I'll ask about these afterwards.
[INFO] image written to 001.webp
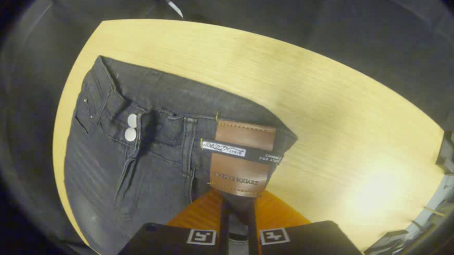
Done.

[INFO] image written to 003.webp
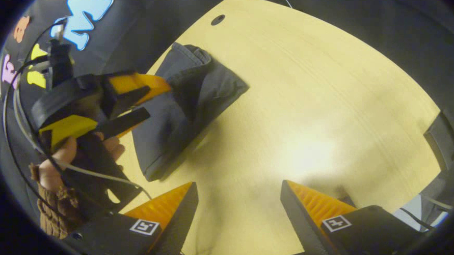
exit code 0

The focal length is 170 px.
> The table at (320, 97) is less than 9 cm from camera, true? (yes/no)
no
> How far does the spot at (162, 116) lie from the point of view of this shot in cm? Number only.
34.8
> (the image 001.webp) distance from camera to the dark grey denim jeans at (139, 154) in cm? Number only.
15.3
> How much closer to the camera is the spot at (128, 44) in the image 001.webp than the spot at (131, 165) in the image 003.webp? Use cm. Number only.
31.5
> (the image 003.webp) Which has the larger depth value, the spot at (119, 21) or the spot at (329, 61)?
spot at (119, 21)
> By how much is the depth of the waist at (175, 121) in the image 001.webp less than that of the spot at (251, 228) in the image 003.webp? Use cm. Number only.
6.1
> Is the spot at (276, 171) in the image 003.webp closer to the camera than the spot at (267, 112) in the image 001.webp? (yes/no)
no
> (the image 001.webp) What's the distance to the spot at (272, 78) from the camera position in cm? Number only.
13.6
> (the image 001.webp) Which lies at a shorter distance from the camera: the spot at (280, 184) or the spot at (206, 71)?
spot at (280, 184)
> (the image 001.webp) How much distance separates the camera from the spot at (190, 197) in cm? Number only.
13.4
